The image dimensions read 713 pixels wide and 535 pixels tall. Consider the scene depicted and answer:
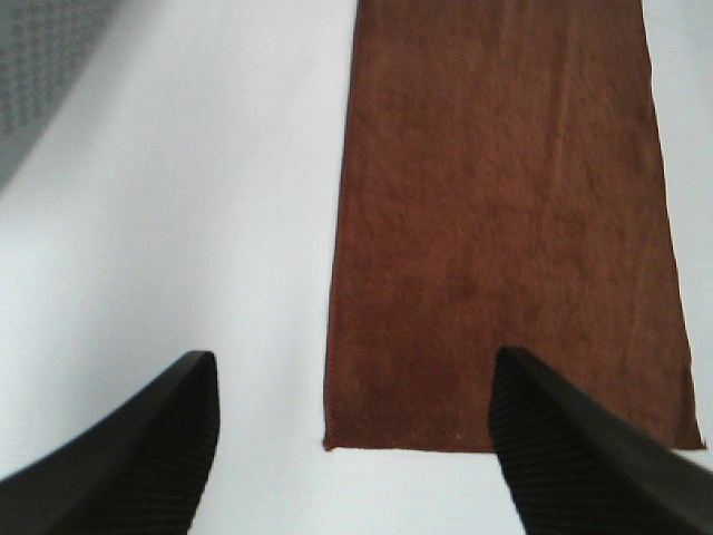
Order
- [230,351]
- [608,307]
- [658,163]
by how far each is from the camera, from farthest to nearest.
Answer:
1. [658,163]
2. [608,307]
3. [230,351]

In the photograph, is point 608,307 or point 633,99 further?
point 633,99

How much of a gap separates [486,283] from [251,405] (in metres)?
0.190

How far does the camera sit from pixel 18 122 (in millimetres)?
243

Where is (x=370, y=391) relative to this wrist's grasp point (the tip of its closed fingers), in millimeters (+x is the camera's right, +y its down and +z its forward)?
(10, 59, 214)

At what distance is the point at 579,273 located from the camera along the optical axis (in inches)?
17.55

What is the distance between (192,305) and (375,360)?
0.382 feet

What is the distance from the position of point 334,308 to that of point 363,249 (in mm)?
46

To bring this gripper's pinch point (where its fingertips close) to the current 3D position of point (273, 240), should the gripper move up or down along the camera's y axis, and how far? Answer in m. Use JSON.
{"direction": "up", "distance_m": 0.034}

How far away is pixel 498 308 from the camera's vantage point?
398mm

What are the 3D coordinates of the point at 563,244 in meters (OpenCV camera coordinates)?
(0.168, 0.001, 0.446)

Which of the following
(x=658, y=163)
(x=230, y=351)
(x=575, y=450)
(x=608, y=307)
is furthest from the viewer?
(x=658, y=163)

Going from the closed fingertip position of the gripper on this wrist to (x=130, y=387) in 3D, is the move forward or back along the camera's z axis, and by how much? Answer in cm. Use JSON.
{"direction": "forward", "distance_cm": 15.6}

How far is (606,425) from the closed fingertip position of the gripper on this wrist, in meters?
0.052

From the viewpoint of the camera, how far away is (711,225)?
55.0 centimetres

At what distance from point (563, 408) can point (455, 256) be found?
304 mm

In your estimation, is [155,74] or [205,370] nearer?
[205,370]

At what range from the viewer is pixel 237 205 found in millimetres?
329

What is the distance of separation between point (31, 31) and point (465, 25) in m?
0.351

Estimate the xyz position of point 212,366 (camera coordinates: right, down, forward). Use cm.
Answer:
(-2.9, 2.5, 11.4)

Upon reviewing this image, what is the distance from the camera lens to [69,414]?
0.860 ft

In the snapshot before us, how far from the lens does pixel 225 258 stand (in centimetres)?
31.7

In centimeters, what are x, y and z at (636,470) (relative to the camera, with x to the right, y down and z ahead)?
(3.7, 3.0, 7.3)

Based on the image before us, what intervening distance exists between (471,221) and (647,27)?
14.33 inches

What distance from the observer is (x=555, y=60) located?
1.658 feet

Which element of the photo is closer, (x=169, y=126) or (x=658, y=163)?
(x=169, y=126)

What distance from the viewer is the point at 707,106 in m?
0.609
